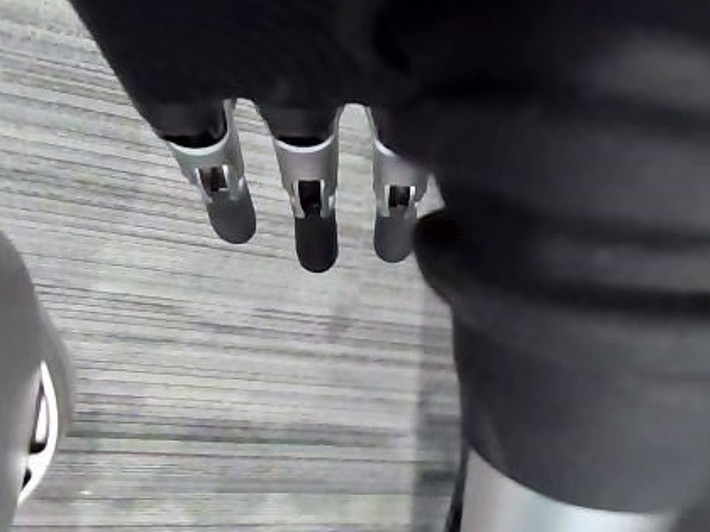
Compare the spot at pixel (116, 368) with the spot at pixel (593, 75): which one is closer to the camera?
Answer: the spot at pixel (593, 75)
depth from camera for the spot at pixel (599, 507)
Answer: approx. 0.062 meters
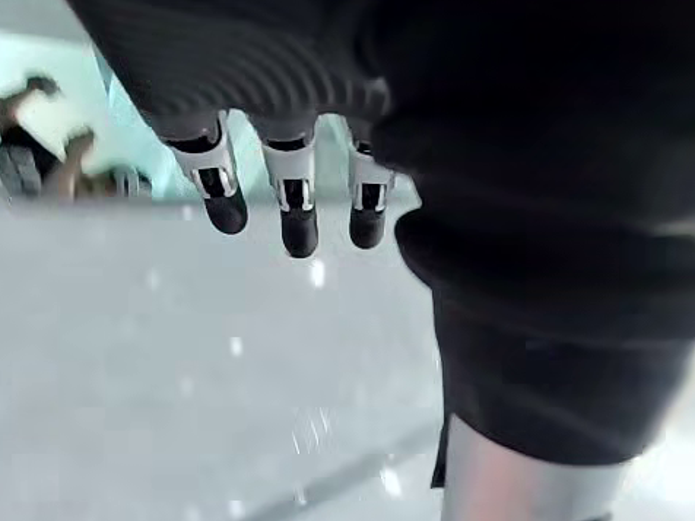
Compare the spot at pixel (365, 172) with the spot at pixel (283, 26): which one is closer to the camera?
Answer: the spot at pixel (283, 26)
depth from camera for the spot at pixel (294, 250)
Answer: approx. 0.189 meters
